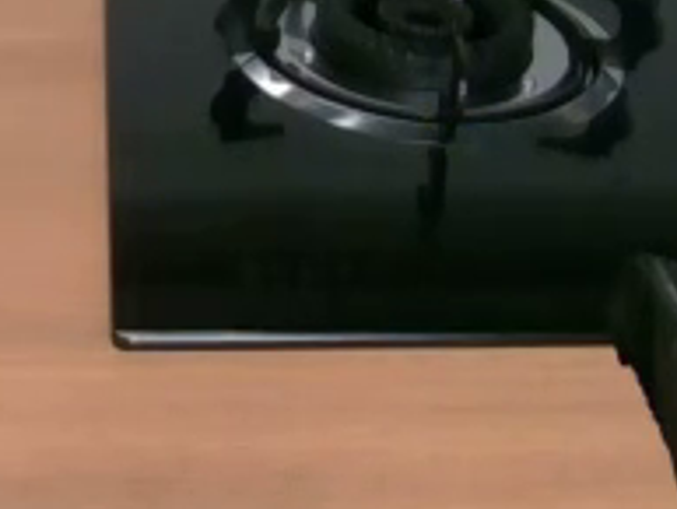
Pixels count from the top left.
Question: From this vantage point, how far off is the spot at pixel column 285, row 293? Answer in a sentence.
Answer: Along the camera's viewing axis, the spot at pixel column 285, row 293 is 49.5 centimeters out.

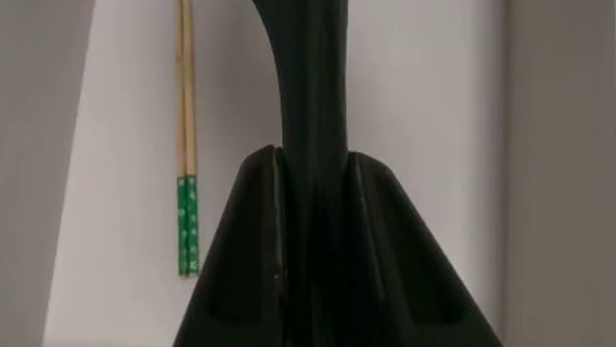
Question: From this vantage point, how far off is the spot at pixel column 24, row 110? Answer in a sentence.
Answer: Along the camera's viewing axis, the spot at pixel column 24, row 110 is 31.2 centimeters out.

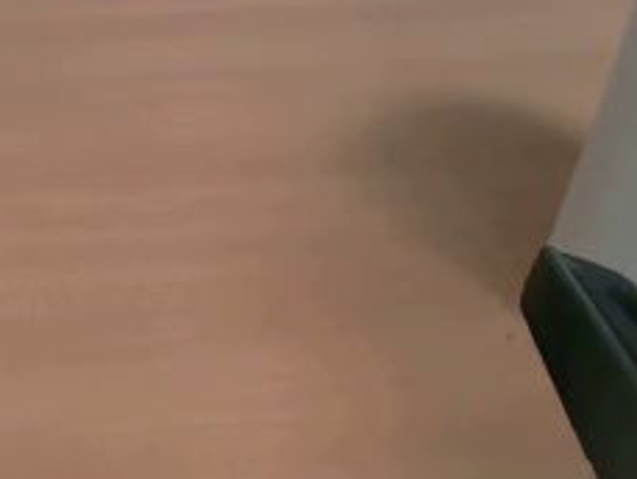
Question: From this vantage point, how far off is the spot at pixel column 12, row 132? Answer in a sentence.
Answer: Along the camera's viewing axis, the spot at pixel column 12, row 132 is 59.7 centimeters out.

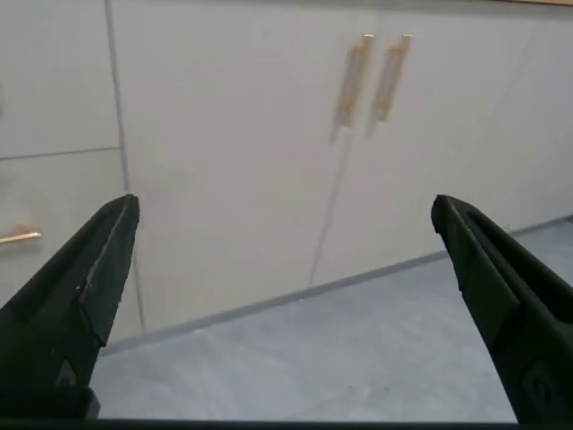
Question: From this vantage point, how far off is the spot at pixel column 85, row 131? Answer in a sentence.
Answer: Along the camera's viewing axis, the spot at pixel column 85, row 131 is 53.3 centimeters out.

